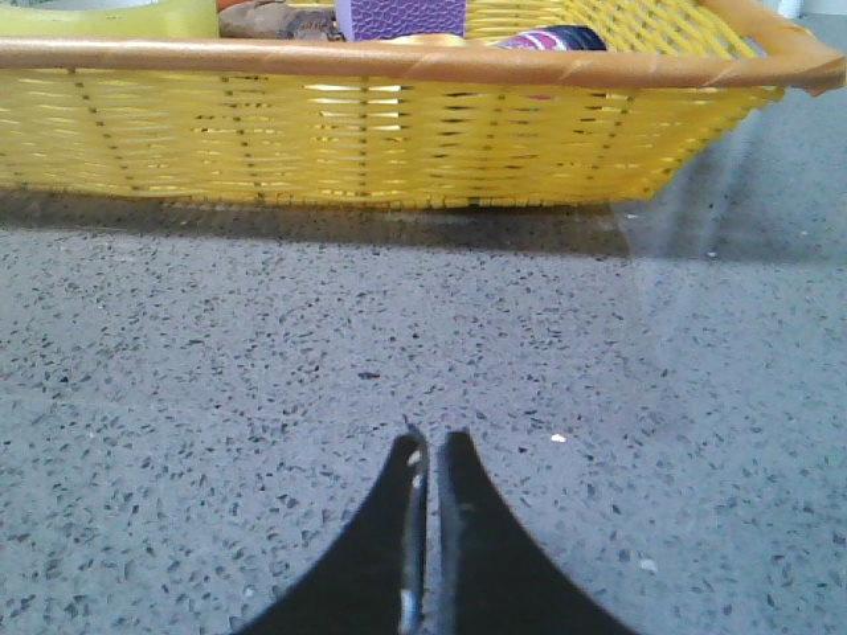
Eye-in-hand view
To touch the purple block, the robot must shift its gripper 0.029 m to the left, 0.089 m up and 0.254 m forward.
